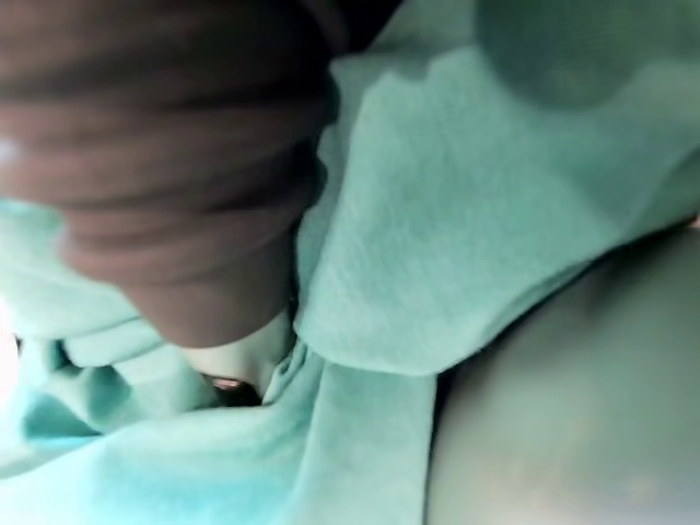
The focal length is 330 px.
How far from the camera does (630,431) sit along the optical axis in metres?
0.084

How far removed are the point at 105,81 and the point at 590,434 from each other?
149 mm

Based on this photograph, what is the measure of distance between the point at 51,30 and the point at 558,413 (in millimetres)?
155

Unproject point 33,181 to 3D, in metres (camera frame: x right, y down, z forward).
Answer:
(-0.078, -0.024, 0.083)

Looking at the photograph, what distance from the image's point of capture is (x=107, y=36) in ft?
0.220

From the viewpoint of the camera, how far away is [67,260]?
8.9cm

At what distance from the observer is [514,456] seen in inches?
3.98

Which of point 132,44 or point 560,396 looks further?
point 560,396

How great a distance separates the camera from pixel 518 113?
0.277ft

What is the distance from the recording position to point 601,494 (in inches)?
3.25

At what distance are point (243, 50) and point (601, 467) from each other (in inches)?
5.43

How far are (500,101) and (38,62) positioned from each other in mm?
105

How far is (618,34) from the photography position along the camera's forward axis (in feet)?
0.259

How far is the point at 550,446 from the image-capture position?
0.314ft

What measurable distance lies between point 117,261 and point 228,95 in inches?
2.15

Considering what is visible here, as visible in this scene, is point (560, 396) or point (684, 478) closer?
point (684, 478)

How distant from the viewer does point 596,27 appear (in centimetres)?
7.9

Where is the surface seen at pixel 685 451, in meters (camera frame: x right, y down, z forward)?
(0.081, 0.041, 0.075)

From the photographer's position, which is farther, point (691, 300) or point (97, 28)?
point (691, 300)

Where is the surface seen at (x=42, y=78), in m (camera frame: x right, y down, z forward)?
(-0.064, -0.042, 0.069)

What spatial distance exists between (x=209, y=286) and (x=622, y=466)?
0.112 m
